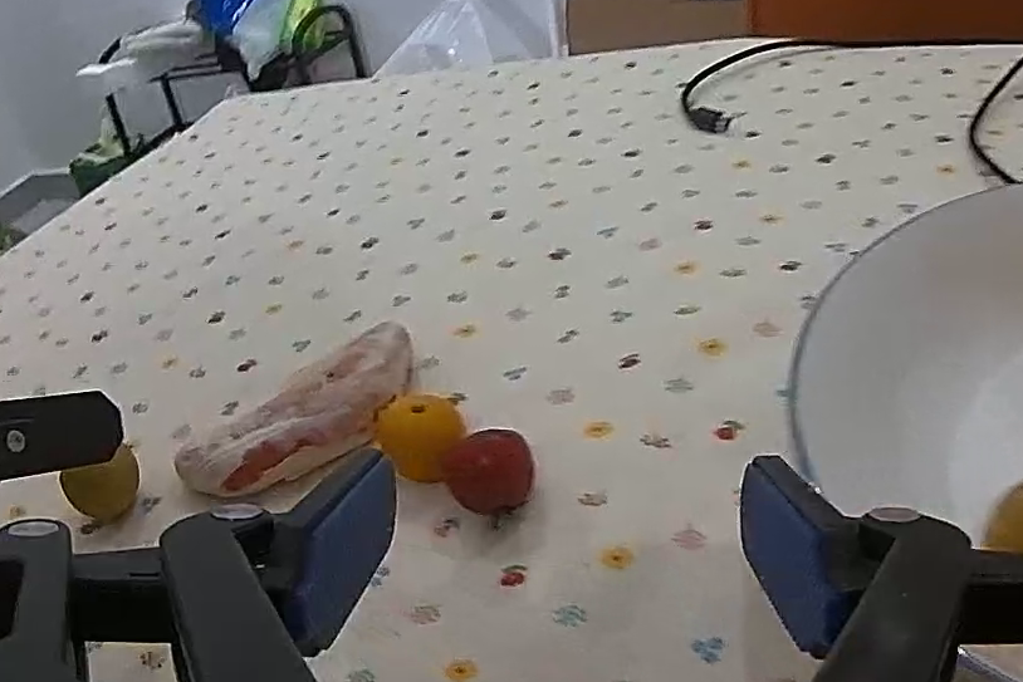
Q1. Where should a text box go to avoid covering the white shallow plate at (939, 382), left or right?
A1. left

Q2. From the point of view of a person staring straight into this camera, is the white shallow plate at (939, 382) toward their left or right?
A2. left

